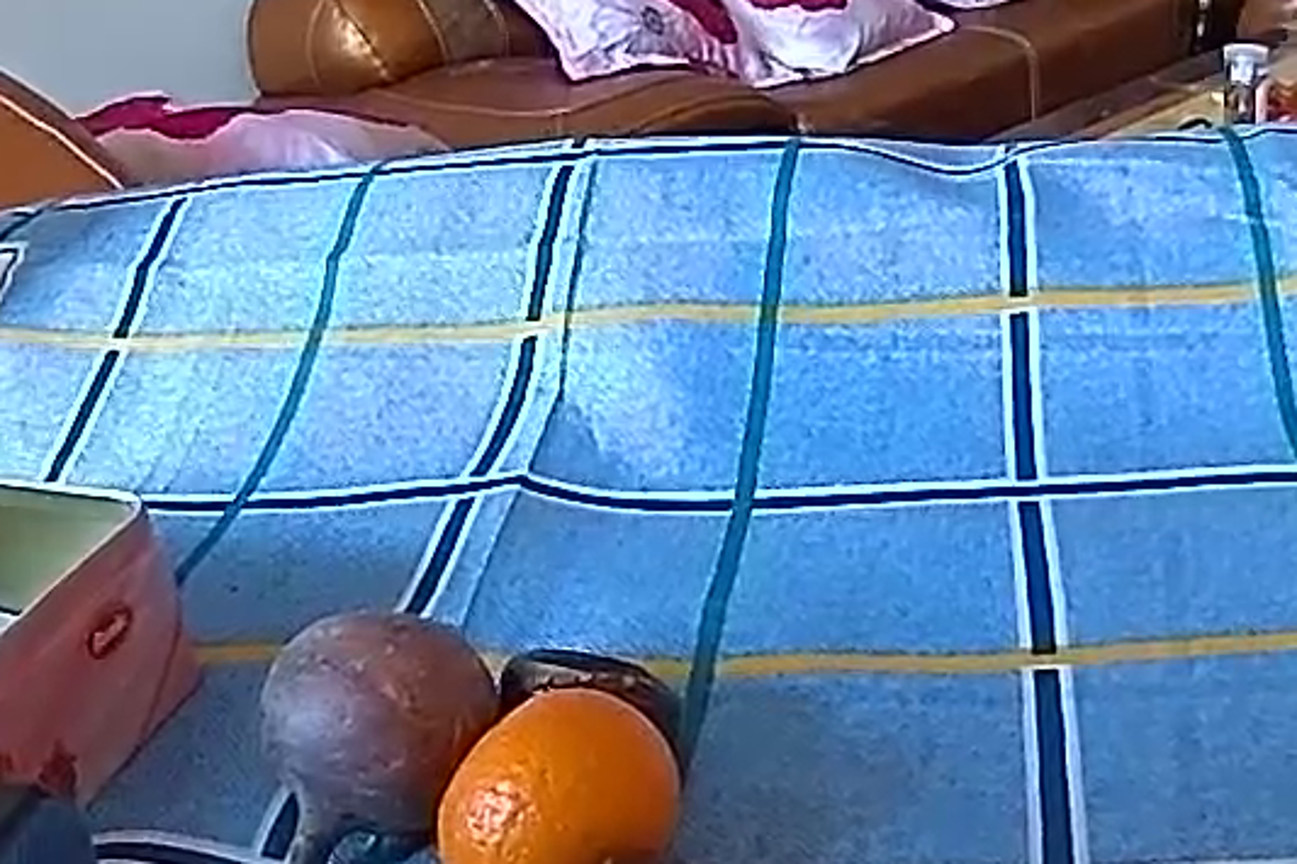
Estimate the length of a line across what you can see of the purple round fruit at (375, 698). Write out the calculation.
True span ≈ 4.5 cm
Endpoints: (358, 612), (404, 841)
Apparent span = sqrt((404 - 358)^2 + (841 - 612)^2) = 234 px
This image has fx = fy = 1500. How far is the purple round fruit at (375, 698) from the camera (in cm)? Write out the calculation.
Depth = focal length * true span / apparent span = 1500 * 4.5 / 234 = 28.8 cm
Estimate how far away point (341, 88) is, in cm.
245.2
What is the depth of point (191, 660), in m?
0.344
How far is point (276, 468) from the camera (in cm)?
44.9
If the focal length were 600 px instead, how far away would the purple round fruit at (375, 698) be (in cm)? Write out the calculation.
Depth = focal length * true span / apparent span = 600 * 4.5 / 234 = 11.5 cm
